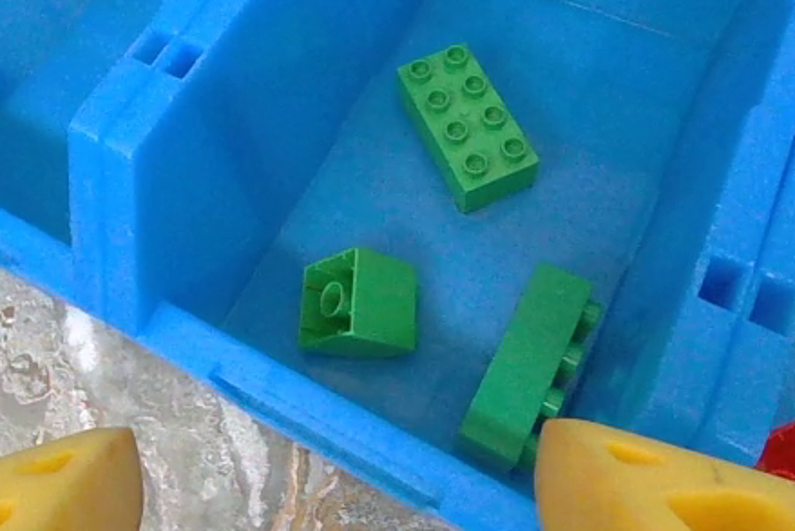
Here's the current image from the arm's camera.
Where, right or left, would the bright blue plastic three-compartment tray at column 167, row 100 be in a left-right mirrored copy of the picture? right
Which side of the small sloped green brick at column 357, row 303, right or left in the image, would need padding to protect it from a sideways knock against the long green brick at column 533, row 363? right
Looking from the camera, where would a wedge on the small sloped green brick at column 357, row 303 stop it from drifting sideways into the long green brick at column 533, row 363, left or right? right
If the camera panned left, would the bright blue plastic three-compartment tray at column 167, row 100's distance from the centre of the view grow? no
